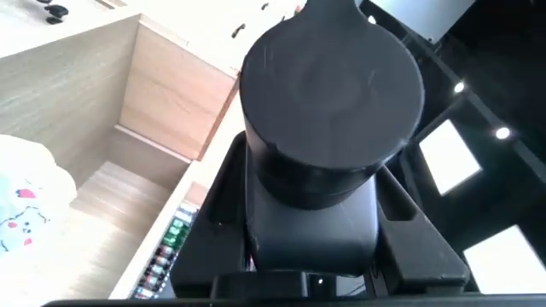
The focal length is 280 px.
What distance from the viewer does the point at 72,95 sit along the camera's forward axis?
1.687 feet

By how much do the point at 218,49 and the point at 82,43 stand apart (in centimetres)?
29.6

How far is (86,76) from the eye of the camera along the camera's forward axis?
0.525m

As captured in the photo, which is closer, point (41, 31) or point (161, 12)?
point (41, 31)

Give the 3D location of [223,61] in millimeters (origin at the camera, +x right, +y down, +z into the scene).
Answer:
(-112, -211, 654)

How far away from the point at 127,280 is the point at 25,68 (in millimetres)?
382

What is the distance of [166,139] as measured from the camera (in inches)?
30.82

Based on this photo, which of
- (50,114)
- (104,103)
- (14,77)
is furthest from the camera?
(104,103)

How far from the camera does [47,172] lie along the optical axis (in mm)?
345

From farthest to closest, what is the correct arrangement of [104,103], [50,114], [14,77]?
[104,103]
[50,114]
[14,77]

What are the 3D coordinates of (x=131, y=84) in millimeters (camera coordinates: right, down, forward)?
(-356, -170, 703)

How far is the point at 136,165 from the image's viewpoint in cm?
83.1

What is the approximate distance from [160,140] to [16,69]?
1.404 feet

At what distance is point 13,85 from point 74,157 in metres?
0.298

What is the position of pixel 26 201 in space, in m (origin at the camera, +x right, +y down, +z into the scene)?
(-0.358, 0.074, 0.402)

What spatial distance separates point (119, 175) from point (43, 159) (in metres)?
0.509

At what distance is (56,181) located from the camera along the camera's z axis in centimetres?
36.3

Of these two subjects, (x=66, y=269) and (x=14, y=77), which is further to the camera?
(x=66, y=269)

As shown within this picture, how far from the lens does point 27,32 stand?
38.5 centimetres

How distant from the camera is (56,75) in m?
0.445

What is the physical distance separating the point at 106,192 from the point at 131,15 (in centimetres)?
46.7

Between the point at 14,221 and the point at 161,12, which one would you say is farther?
the point at 161,12

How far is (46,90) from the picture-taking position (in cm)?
44.2
